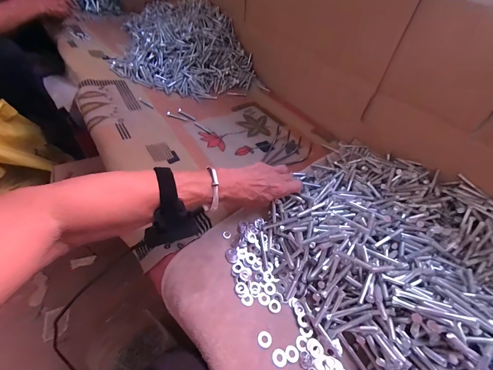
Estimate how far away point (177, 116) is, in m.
0.595
